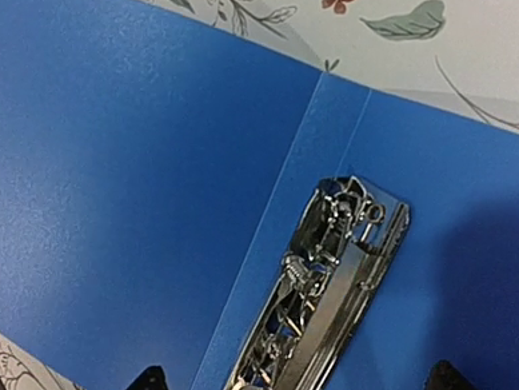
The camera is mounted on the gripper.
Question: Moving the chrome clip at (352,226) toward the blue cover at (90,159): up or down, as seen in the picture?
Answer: up

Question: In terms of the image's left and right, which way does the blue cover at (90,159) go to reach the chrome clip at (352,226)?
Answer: right

